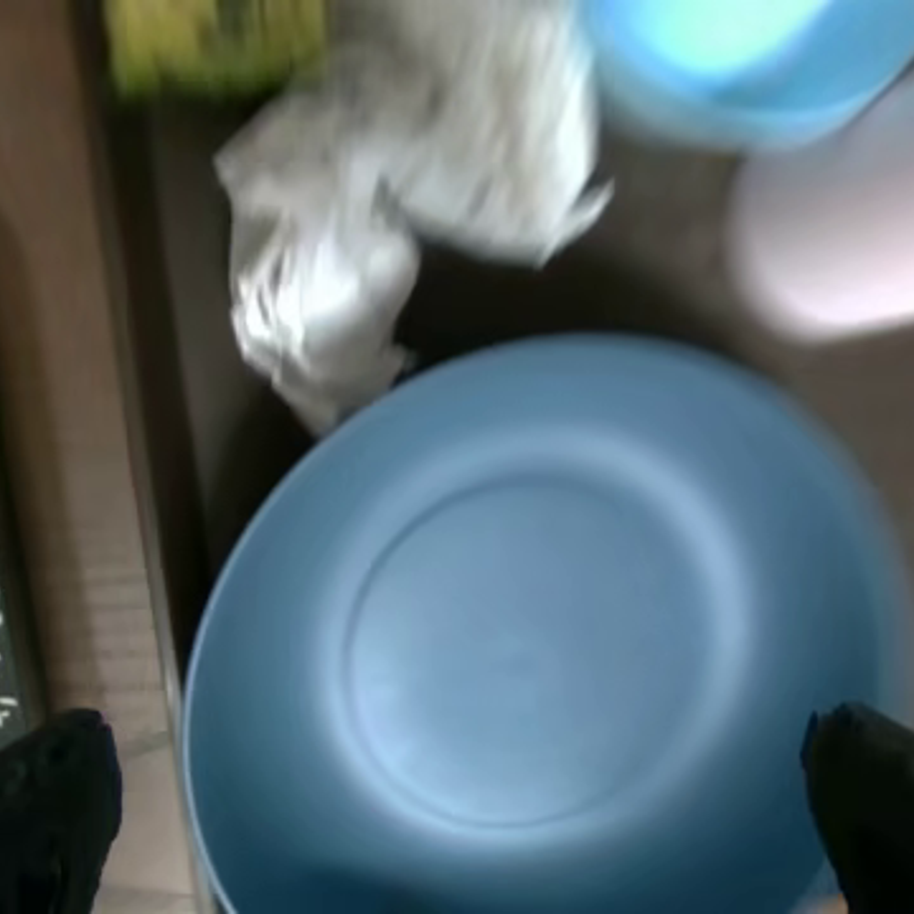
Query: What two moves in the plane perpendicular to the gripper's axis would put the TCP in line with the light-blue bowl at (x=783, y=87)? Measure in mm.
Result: To center the light-blue bowl at (x=783, y=87) on the tool axis, the gripper moves 85 mm to the right and 65 mm up.
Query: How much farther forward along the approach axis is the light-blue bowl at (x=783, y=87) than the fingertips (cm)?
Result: The approach depth from the fingertips to the light-blue bowl at (x=783, y=87) is about 16.4 cm.
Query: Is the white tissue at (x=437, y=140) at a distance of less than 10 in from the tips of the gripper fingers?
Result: Yep.
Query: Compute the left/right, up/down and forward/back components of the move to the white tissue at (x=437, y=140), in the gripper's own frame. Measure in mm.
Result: The hand-frame displacement from the fingertips to the white tissue at (x=437, y=140) is 4 mm to the left, 53 mm up and 152 mm forward.
